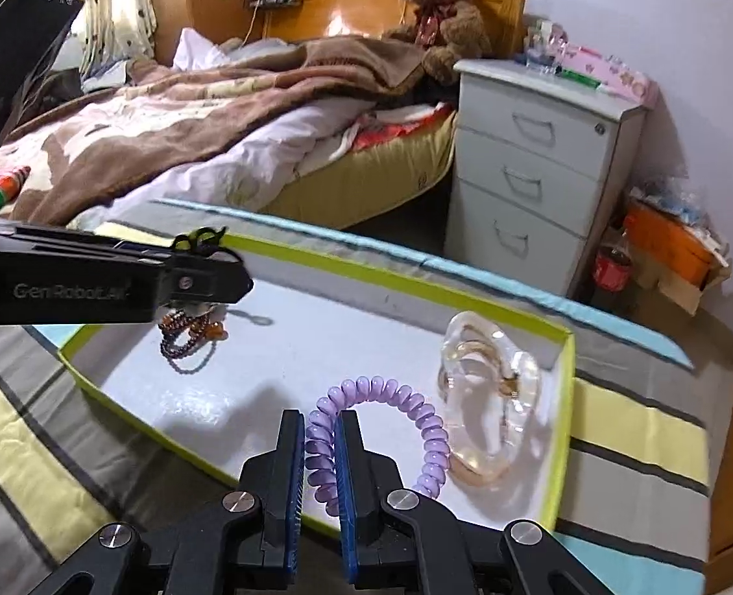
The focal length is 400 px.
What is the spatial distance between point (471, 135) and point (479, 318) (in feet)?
2.669

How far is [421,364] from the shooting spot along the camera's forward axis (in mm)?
236

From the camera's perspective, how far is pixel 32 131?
3.875 feet

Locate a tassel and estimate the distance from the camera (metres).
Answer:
[188,336], 0.243 metres

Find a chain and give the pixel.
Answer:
(486, 407)

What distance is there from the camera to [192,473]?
6.93 inches

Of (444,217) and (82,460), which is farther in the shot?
(444,217)

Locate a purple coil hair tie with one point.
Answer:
(414, 411)

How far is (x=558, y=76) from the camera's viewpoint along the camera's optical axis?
83.2cm

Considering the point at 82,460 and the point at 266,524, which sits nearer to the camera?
the point at 266,524

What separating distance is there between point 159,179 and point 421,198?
2.601ft

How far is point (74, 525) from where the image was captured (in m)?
0.141

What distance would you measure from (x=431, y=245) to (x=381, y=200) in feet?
1.173

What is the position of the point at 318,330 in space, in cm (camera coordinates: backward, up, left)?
(-25.4, -2.1, 3.1)

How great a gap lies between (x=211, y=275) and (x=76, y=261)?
75 millimetres

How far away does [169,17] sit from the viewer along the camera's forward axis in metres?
1.674

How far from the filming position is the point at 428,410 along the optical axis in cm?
13.5

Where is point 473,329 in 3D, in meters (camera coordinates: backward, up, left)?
(-0.207, -0.016, -0.057)

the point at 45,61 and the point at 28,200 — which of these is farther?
the point at 28,200

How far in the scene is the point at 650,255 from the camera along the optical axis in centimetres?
84.5
